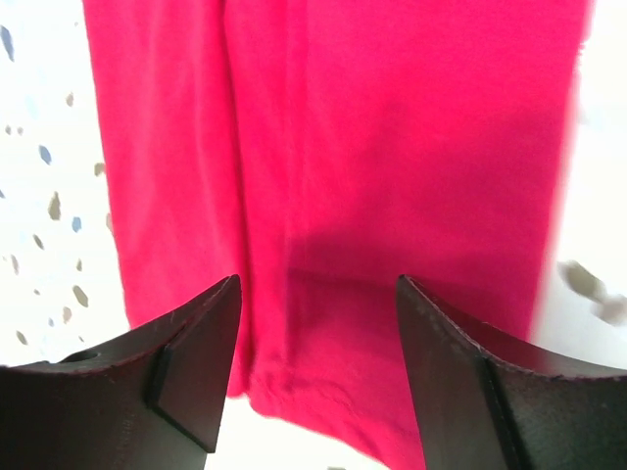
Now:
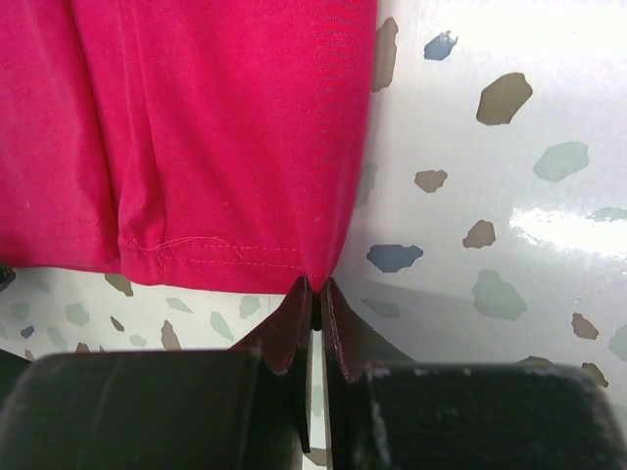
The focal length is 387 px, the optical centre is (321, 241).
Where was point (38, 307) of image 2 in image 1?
out of view
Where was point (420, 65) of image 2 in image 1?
out of view
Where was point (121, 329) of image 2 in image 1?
out of view
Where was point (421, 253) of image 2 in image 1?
out of view
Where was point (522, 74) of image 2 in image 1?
out of view
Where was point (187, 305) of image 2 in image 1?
out of view
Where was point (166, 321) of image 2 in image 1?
out of view
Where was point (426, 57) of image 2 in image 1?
out of view
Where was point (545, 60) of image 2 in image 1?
out of view
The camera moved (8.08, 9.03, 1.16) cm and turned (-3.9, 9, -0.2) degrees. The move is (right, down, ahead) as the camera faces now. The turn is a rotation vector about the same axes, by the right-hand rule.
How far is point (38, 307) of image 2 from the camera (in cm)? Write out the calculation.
Match in image 1: out of view, so can't triangulate
Estimated depth ≈ 22.7 cm
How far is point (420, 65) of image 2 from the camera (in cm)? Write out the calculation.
Match in image 1: out of view, so can't triangulate
Estimated depth ≈ 11.6 cm
